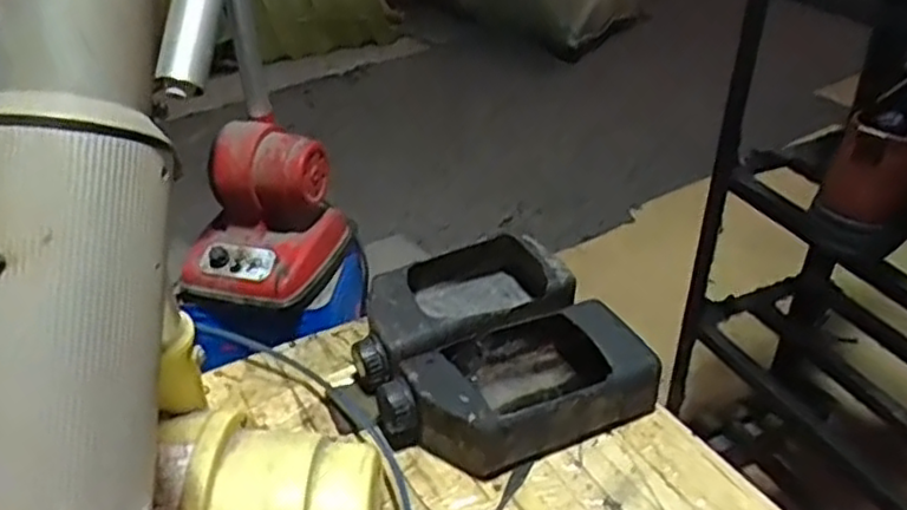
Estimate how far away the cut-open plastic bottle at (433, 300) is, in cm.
75.8
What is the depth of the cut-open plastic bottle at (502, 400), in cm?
66.9
